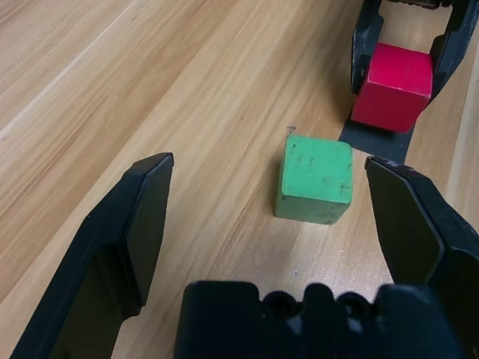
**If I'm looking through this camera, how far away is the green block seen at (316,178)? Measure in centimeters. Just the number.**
19.6

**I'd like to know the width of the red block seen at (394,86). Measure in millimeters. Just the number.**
42

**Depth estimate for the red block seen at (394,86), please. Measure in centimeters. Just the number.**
21.3

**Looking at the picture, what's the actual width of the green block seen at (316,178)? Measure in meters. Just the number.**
0.041

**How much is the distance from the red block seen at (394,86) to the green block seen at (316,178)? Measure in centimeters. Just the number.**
7.8

